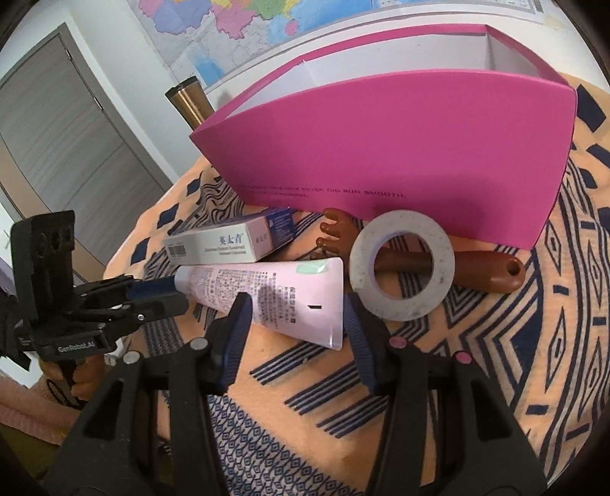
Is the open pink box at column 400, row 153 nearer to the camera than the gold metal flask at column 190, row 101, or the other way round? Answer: The open pink box
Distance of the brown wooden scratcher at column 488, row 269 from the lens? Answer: 92 mm
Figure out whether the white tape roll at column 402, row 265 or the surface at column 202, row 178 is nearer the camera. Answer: The white tape roll at column 402, row 265
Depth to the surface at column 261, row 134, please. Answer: 150 mm
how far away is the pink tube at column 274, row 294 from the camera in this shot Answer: 131 mm
